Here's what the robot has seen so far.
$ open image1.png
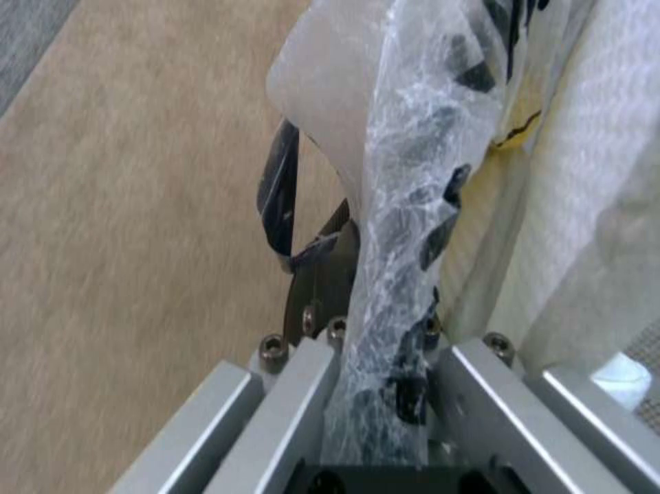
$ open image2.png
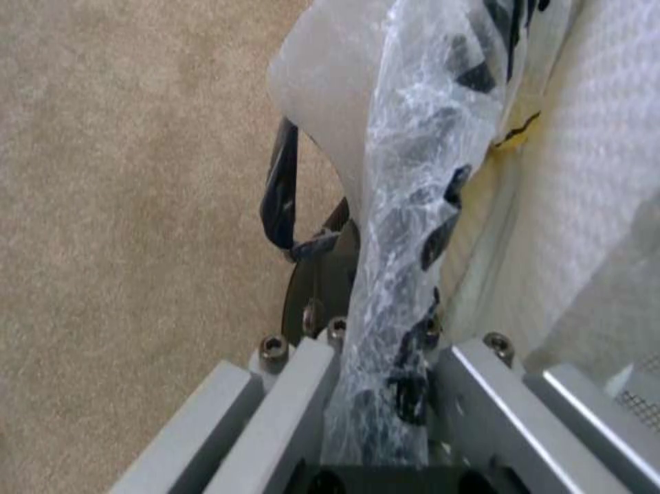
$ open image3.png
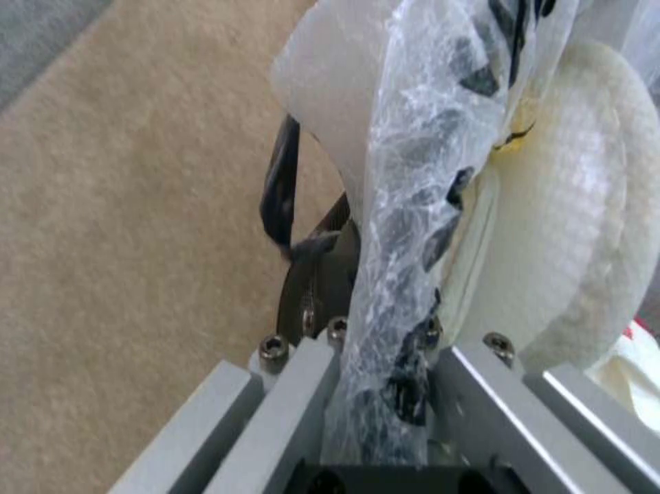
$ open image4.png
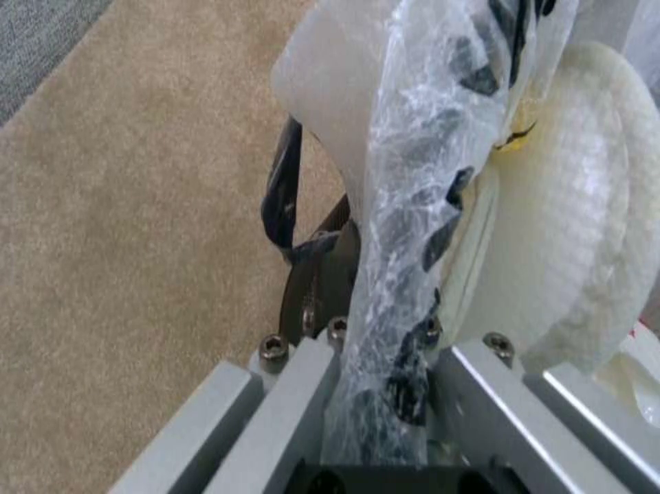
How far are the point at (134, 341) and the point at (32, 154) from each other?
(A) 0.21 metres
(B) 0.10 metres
(A) 0.21 metres
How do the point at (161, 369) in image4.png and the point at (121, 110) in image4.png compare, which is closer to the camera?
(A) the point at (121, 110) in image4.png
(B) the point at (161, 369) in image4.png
(B) the point at (161, 369) in image4.png
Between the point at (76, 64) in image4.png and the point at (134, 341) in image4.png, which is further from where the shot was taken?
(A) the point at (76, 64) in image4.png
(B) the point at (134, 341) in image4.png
(A) the point at (76, 64) in image4.png
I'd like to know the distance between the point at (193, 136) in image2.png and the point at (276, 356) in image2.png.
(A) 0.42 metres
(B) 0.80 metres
(A) 0.42 metres
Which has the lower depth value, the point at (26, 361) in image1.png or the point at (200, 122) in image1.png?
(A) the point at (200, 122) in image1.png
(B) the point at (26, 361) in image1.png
(B) the point at (26, 361) in image1.png
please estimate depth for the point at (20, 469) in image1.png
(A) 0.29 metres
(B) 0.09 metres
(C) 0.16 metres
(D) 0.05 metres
(A) 0.29 metres
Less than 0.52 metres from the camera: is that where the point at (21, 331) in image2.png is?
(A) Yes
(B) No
(A) Yes
